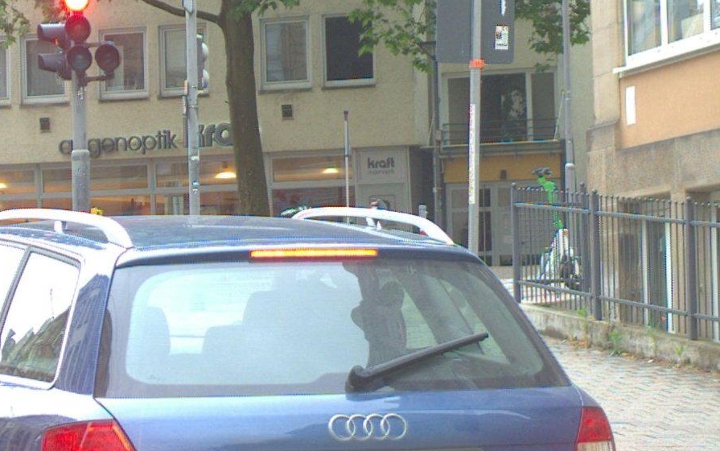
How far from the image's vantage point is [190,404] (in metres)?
6.66

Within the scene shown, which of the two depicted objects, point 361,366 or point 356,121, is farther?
point 356,121

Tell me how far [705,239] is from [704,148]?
0.69 m

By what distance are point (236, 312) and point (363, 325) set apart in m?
0.42

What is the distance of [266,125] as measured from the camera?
169ft

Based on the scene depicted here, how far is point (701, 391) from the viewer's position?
1777 cm

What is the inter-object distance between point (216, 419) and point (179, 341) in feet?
0.71

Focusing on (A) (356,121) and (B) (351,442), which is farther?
(A) (356,121)

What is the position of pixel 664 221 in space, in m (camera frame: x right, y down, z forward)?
(2.47, -0.03, 22.51)

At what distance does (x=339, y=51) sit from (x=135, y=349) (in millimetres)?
52538

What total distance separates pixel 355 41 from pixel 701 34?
1652 inches

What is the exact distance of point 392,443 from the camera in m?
6.71

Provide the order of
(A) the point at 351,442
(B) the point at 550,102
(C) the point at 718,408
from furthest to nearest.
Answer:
1. (B) the point at 550,102
2. (C) the point at 718,408
3. (A) the point at 351,442

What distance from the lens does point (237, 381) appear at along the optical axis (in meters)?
6.71

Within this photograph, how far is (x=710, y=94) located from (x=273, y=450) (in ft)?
48.6

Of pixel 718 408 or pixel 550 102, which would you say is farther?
pixel 550 102

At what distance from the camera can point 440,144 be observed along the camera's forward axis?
59.0m

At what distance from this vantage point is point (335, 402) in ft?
22.2

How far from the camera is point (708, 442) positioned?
1518 cm

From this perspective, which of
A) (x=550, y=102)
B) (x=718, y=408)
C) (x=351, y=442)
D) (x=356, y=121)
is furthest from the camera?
(x=550, y=102)

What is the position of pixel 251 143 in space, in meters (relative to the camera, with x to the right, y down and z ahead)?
(-2.36, -1.76, 59.66)

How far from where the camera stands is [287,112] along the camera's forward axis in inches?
2339

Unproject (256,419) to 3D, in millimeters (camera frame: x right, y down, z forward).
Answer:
(-250, 467, 6654)
